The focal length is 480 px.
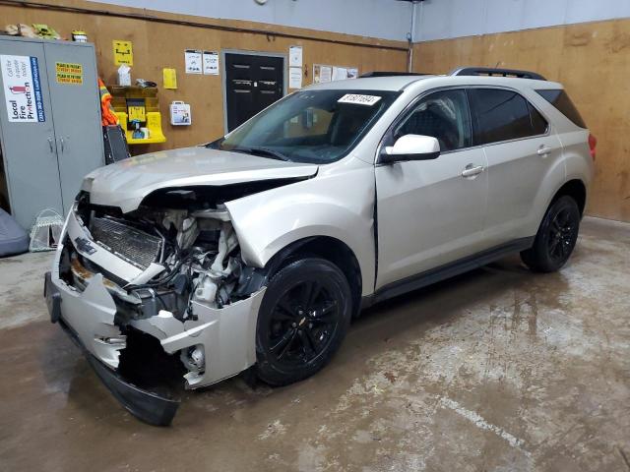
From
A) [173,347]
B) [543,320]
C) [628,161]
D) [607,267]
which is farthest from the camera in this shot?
[628,161]

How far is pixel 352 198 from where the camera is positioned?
240cm

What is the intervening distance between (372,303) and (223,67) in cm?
446

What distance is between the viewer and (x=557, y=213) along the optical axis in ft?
12.3

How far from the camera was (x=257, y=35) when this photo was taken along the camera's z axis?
6195mm

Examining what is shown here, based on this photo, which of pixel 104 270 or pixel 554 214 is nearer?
pixel 104 270

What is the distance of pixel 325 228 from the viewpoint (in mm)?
2275

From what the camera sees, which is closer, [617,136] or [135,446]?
[135,446]

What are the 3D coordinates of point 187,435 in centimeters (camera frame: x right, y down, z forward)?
(-55, 86, 208)

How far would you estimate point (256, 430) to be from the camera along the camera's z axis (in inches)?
83.1

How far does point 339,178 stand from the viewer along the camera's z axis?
2387 mm

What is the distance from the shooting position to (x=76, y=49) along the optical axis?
468cm

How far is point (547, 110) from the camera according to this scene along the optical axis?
3555 millimetres

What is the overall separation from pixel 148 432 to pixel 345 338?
1.20 meters

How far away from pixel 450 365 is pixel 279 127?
1787 mm

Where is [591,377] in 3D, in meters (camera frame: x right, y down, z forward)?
(1.46, 0.75, 2.54)

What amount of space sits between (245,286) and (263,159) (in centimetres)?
79

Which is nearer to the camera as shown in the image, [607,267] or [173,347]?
[173,347]

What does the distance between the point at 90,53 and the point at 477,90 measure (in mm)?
3775

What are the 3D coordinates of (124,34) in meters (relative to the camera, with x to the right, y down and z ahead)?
(-2.11, -2.23, 5.32)

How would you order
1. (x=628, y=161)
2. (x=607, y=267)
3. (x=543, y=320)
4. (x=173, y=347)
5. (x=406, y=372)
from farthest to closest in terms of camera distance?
(x=628, y=161) → (x=607, y=267) → (x=543, y=320) → (x=406, y=372) → (x=173, y=347)

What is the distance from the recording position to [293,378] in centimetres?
238

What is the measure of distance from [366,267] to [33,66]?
3.95 m
